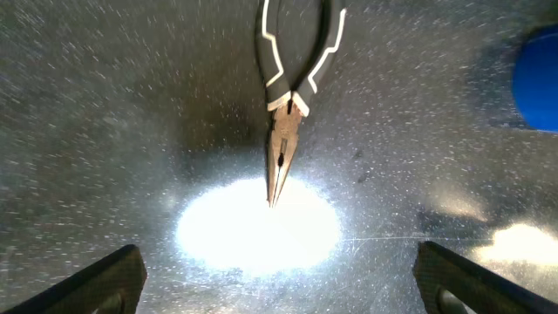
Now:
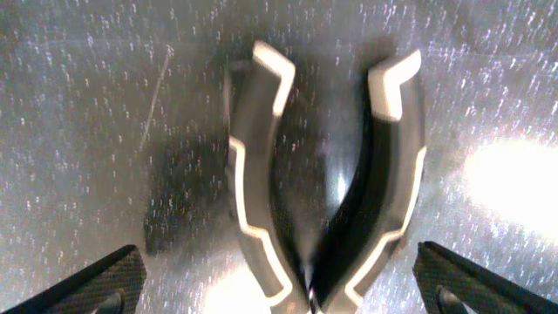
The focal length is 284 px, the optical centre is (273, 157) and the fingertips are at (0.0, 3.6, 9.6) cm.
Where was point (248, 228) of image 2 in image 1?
[266, 34]
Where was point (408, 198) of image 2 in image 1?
[337, 31]
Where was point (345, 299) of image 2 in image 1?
[308, 83]
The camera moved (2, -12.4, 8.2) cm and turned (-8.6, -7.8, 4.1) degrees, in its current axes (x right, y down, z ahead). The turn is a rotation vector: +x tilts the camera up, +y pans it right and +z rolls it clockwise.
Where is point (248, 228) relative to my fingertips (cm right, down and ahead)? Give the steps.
In image 1: (266, 34)
Lens distortion: small
Without the rotation = (266, 34) rotated by (8.6, 7.8, -4.1) degrees = (295, -22)
Parallax in y = -22 - 228 = -250 px
Pixels from centre = -22 - 157 = -179 px
Depth = (focal length * move down - pixels from centre * move ahead) / parallax = (284 * (-12.4) - (-179) * 8.2) / (-250) = (-3521.6 - (-1467.8)) / (-250) = -2053.8 / (-250) = 8.2 cm
Right of the camera = (x - centre x) * depth / focal length = (248 - 273) * 8.2 / 284 = -0.7 cm
Down from the camera = (y - centre y) * depth / focal length = (228 - 157) * 8.2 / 284 = 2.0 cm
Offset = (right, down, depth) - fingertips = (-0.7, 2.0, 8.2) - (0.0, 3.6, 9.6) = (-0.7, -1.6, -1.4) cm
Between the fingers? no
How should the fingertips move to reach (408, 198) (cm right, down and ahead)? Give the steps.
In image 1: (337, 31)
Lens distortion: small
Without the rotation = (337, 31) rotated by (8.6, 7.8, -4.1) degrees = (375, -37)
Parallax in y = -37 - 198 = -235 px
Pixels from centre = -37 - 157 = -194 px
Depth = (focal length * move down - pixels from centre * move ahead) / parallax = (284 * (-12.4) - (-194) * 8.2) / (-235) = (-3521.6 - (-1590.8)) / (-235) = -1930.8 / (-235) = 8.2 cm
Right of the camera = (x - centre x) * depth / focal length = (408 - 273) * 8.2 / 284 = 3.9 cm
Down from the camera = (y - centre y) * depth / focal length = (198 - 157) * 8.2 / 284 = 1.2 cm
Offset = (right, down, depth) - fingertips = (3.9, 1.2, 8.2) - (0.0, 3.6, 9.6) = (3.9, -2.4, -1.4) cm
Between the fingers? no
